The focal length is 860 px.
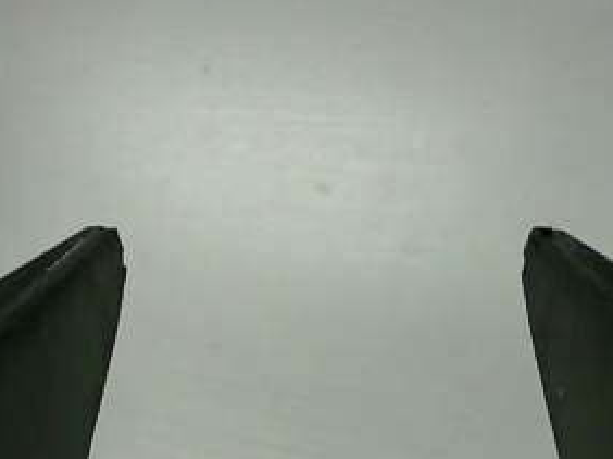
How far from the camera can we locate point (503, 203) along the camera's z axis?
1.143ft

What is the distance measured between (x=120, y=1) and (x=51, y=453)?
0.345 metres

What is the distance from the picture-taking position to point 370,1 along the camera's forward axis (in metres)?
0.382

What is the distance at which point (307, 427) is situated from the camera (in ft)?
1.181

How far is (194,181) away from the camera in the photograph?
39.5 cm

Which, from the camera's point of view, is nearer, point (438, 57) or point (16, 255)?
point (438, 57)

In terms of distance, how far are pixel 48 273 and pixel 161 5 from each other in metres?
0.322

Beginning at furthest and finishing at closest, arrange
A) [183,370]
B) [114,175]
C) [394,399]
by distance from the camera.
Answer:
[114,175], [183,370], [394,399]

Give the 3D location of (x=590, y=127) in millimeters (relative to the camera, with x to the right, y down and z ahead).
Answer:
(114, -41, 341)

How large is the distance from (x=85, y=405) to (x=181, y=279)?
0.256 m

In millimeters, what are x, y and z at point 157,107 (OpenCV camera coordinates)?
(-71, -59, 408)

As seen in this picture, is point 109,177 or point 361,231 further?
point 109,177

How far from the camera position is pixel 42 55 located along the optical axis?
43.6 cm

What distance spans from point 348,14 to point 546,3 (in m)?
0.088

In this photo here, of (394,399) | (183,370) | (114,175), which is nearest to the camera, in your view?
(394,399)

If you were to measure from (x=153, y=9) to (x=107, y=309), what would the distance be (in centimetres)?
30.3

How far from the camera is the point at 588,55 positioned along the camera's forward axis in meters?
0.346

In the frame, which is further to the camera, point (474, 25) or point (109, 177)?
point (109, 177)

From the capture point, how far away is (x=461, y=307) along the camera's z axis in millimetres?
347

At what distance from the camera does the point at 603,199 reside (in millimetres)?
336

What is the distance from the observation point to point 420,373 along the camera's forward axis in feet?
1.144

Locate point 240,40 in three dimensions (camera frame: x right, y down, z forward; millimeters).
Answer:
(-31, -90, 400)

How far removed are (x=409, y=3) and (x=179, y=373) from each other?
0.629ft
